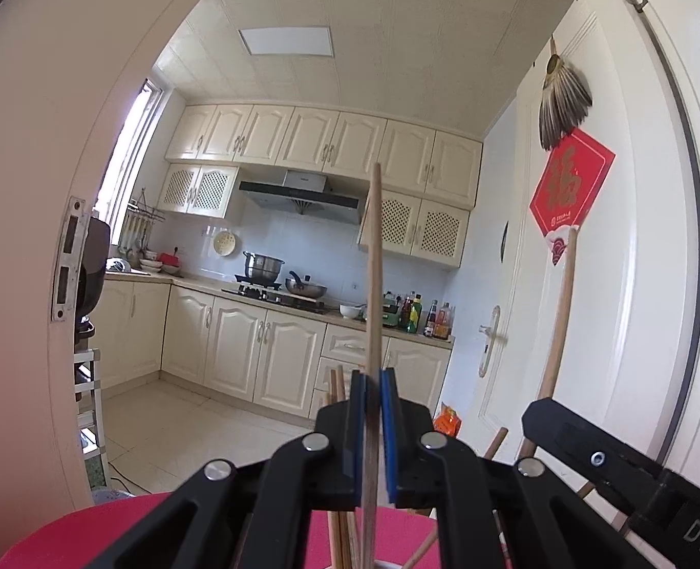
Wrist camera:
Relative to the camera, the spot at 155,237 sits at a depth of 2.426 metres.
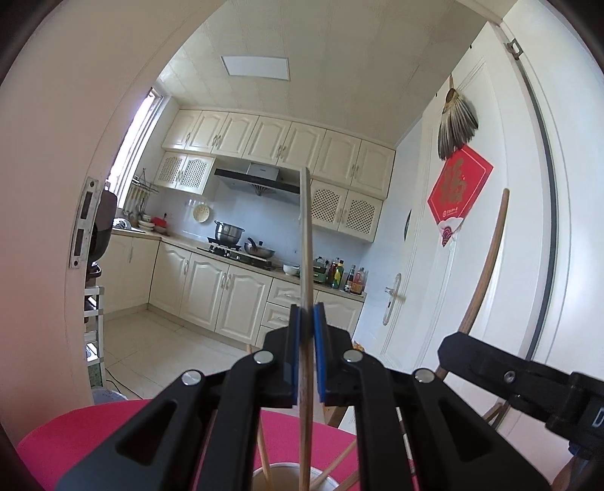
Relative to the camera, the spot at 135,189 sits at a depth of 1.974 metres.
